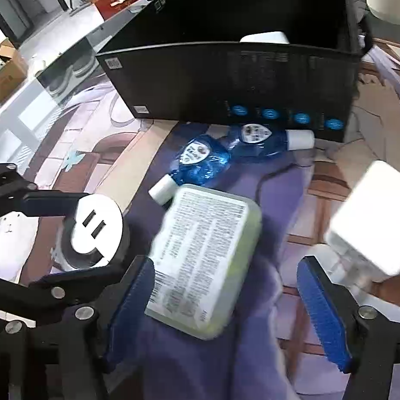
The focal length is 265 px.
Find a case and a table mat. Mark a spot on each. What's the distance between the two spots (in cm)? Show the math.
Case: pixel (205, 258), depth ≈ 13.1 cm
Table mat: pixel (257, 370), depth ≈ 11.7 cm
Gap across the image ≈ 6.6 cm
Depth gap = 13.1 − 11.7 = 1.4 cm
Total distance = √(gap across the image² + depth gap²) = √(6.6² + 1.4²) = 6.7 cm
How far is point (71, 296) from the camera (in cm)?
11.4
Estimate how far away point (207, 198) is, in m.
0.146
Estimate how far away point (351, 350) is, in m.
0.061
